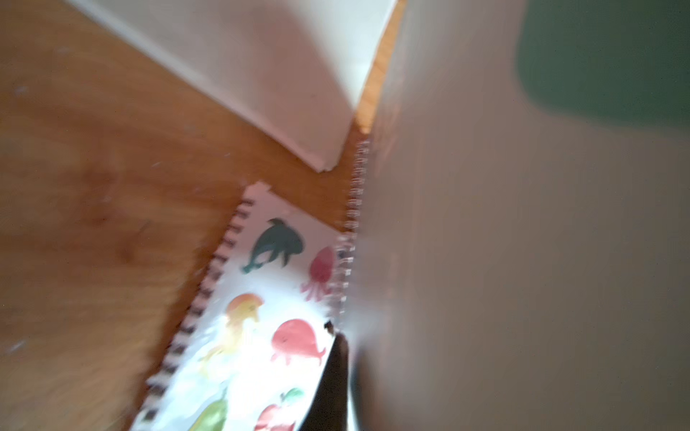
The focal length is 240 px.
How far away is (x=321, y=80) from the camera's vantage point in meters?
0.192

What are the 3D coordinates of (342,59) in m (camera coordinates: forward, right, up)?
(0.206, -0.004, 0.121)

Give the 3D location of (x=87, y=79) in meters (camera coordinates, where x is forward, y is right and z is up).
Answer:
(0.113, -0.122, 0.058)

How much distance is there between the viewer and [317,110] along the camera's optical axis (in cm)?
18.7

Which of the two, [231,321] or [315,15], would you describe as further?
[315,15]

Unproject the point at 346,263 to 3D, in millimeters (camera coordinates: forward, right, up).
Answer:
(185, 0, -38)

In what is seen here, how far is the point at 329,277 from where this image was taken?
174mm

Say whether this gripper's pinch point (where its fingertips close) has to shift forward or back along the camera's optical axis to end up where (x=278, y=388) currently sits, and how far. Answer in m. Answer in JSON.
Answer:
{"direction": "forward", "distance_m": 0.048}

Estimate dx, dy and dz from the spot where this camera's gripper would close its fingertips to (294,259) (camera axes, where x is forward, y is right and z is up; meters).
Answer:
(0.064, -0.034, 0.020)

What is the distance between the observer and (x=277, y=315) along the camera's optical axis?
5.81 inches

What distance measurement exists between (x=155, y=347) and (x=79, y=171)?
0.084 meters

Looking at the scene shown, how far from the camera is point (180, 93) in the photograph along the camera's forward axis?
0.135 m

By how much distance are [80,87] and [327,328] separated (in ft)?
0.589

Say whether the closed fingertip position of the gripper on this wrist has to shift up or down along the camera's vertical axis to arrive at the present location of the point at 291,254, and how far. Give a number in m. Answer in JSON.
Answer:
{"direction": "up", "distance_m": 0.023}

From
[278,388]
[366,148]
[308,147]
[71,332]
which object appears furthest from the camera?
[366,148]

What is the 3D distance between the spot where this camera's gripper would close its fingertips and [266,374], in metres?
0.075

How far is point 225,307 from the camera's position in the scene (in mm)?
132

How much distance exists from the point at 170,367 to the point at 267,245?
0.233 ft

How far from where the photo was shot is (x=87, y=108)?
11.2 centimetres

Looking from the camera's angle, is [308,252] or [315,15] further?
[315,15]

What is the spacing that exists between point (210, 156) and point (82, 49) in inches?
2.64

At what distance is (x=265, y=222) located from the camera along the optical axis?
0.151 metres

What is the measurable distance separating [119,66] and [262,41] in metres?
0.084

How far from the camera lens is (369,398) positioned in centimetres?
7.5

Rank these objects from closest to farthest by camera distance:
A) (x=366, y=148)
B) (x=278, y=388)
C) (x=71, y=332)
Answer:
(x=71, y=332)
(x=278, y=388)
(x=366, y=148)

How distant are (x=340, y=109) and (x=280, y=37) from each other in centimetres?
6.3

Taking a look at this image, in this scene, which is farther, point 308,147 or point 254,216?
point 308,147
